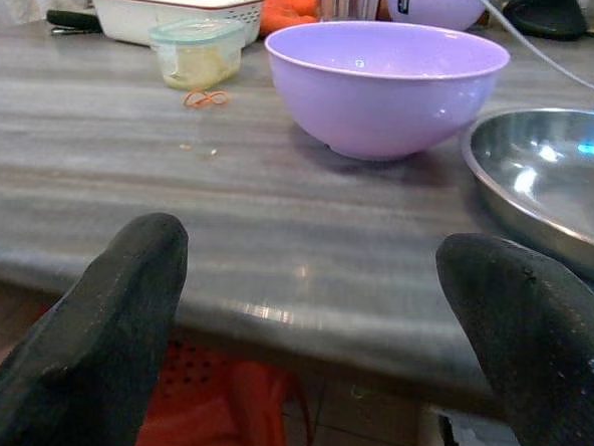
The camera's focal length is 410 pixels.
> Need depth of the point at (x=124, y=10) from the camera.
480 millimetres from the camera.
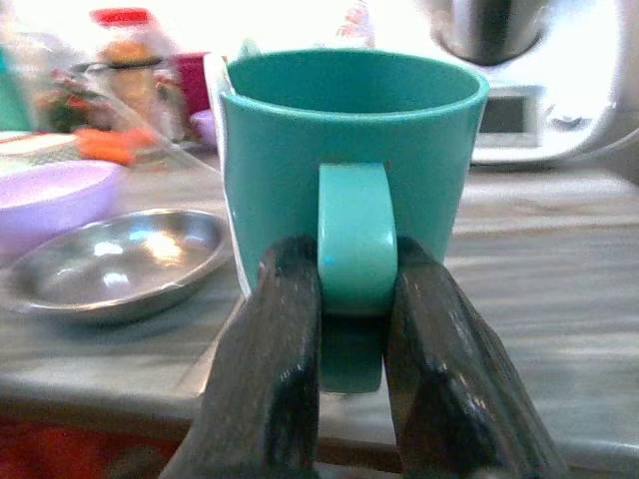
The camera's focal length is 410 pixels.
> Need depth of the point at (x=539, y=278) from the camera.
292 millimetres from the camera.
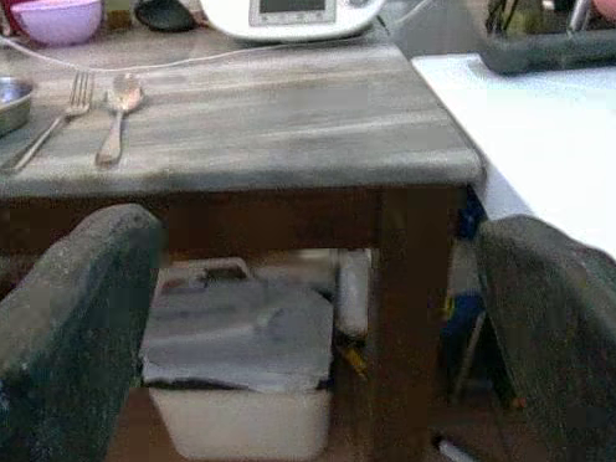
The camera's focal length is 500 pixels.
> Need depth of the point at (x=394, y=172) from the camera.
363 millimetres from the camera.
